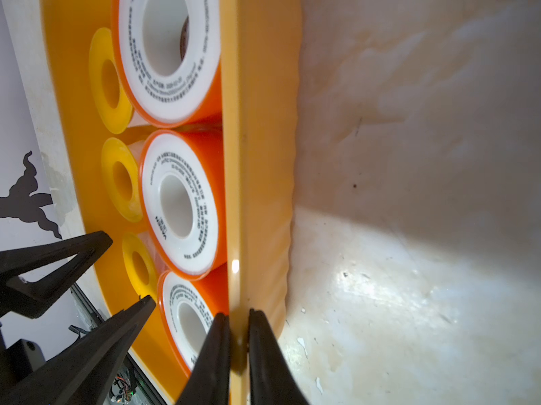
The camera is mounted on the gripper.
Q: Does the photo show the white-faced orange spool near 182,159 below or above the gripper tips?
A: above
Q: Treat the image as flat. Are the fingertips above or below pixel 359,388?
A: above
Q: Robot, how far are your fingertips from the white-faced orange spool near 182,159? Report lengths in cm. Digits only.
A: 7.2
